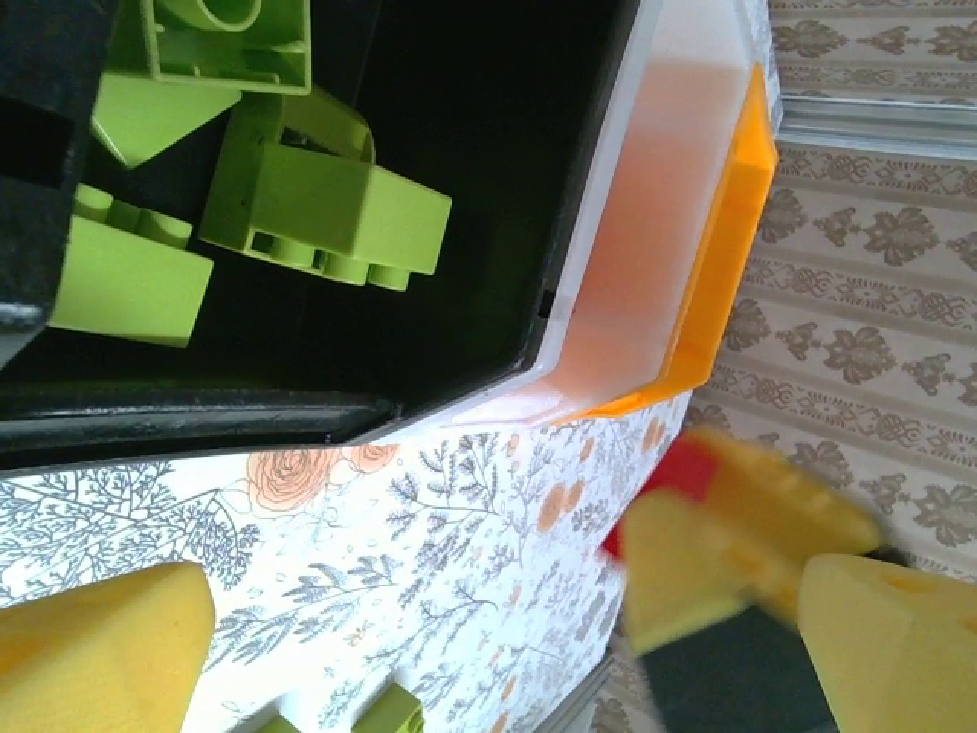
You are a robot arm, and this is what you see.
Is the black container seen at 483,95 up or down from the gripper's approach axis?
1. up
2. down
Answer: 1
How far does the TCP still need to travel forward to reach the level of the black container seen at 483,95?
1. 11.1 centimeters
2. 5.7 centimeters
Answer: 1
